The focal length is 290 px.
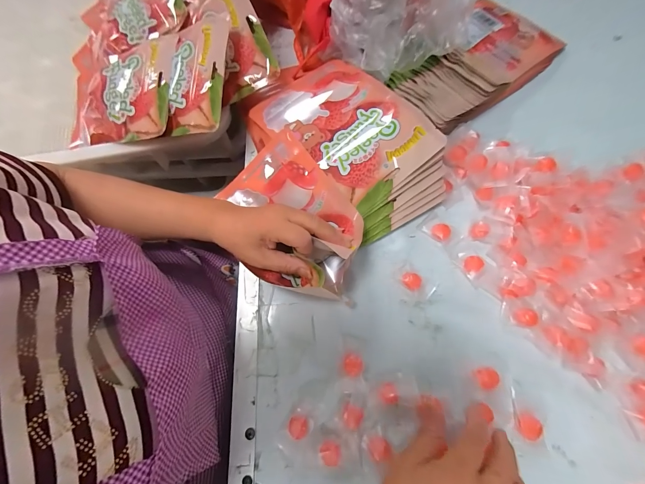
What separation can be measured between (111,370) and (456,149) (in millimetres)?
415

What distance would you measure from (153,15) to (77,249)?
40.3 centimetres

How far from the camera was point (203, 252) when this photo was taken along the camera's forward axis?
41.6cm

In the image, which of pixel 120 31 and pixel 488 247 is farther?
pixel 120 31

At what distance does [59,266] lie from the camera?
0.19m

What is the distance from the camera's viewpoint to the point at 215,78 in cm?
35.0

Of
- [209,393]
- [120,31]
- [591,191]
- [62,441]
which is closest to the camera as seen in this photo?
[62,441]

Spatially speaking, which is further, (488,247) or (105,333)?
(488,247)

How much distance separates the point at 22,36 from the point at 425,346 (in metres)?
0.80

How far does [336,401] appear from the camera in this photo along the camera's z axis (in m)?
0.29

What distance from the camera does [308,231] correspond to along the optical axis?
304 millimetres

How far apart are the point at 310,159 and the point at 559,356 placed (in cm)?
34.5

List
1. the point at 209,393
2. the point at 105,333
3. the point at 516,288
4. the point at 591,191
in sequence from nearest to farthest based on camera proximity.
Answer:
the point at 105,333 < the point at 209,393 < the point at 516,288 < the point at 591,191

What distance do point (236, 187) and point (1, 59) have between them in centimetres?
49.7

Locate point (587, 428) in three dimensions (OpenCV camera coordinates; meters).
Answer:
(0.268, 0.188, 0.295)

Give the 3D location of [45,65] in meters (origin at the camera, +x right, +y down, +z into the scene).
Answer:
(-0.467, -0.298, 0.492)

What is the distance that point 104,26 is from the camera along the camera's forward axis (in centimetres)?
44.4

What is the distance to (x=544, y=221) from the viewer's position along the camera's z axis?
0.34m

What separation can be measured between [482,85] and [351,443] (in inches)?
17.92

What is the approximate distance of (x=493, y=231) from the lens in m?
0.35

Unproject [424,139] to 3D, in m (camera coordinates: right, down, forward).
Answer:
(0.122, -0.122, 0.348)

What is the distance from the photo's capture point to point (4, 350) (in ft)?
0.53

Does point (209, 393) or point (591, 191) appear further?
point (591, 191)
